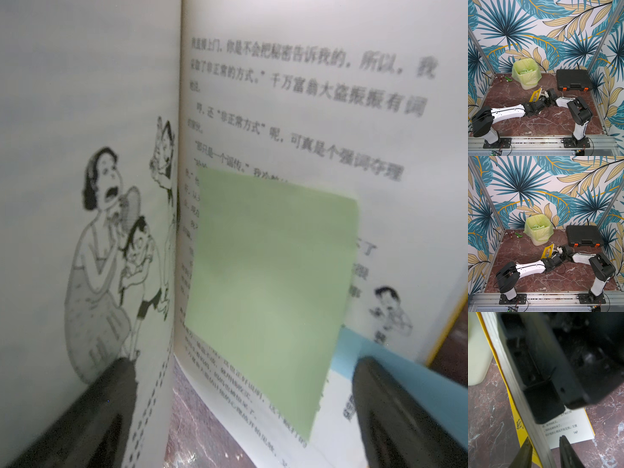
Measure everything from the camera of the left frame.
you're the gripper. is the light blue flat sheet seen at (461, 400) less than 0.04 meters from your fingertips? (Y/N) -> N
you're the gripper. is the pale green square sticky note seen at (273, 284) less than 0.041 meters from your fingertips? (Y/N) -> Y
